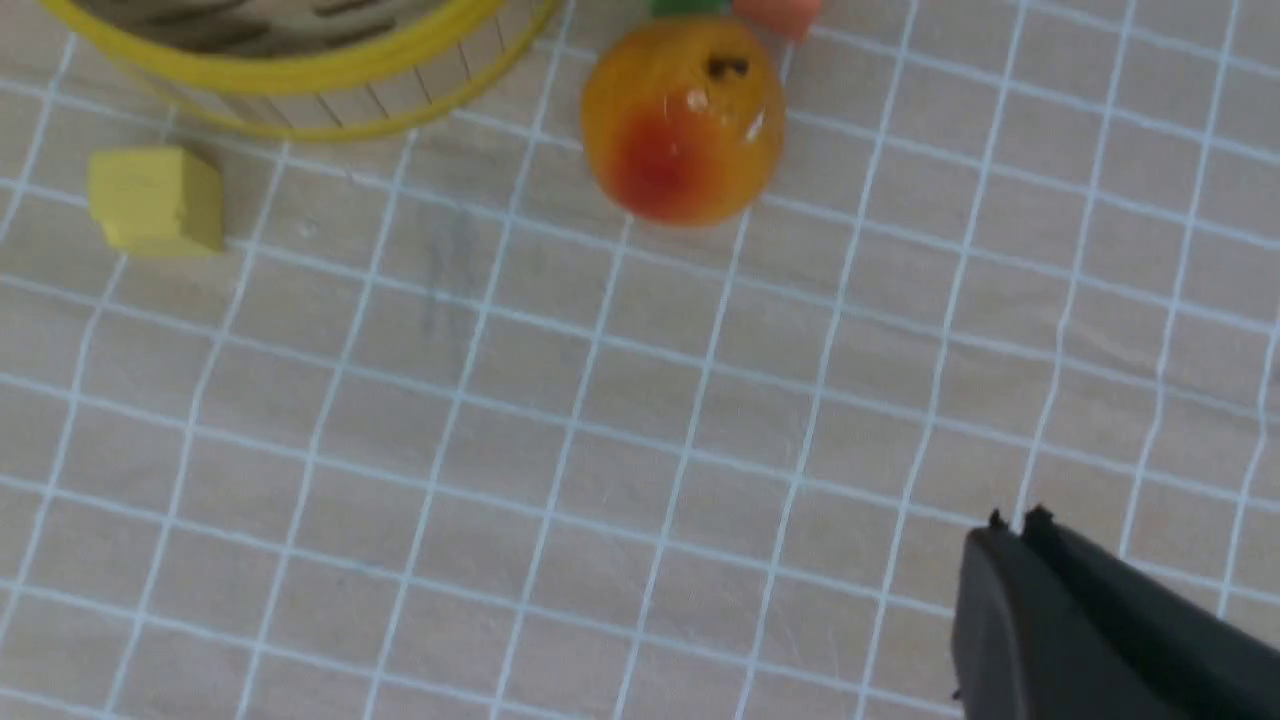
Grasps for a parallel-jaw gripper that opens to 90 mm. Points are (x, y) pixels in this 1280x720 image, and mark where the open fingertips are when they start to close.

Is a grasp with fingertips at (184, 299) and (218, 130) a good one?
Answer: No

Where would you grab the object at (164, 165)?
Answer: [[79, 203], [268, 224]]

